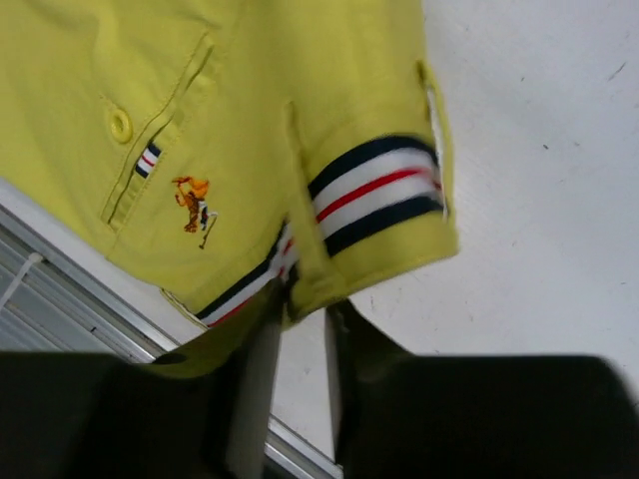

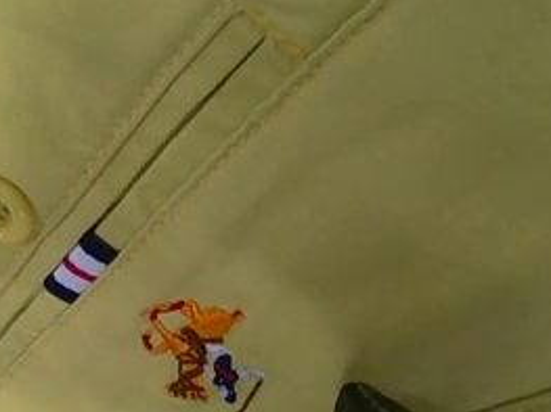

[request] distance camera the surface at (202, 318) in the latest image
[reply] 14.8 cm.
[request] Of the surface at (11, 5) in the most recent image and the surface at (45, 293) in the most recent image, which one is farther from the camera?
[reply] The surface at (45, 293) in the most recent image.
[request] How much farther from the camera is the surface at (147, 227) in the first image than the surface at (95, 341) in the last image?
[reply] 13.7 cm.
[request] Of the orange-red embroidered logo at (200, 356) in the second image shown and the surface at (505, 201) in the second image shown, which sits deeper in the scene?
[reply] The orange-red embroidered logo at (200, 356) in the second image shown.
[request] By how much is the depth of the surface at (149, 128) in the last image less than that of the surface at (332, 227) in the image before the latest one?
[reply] 3.4 cm.
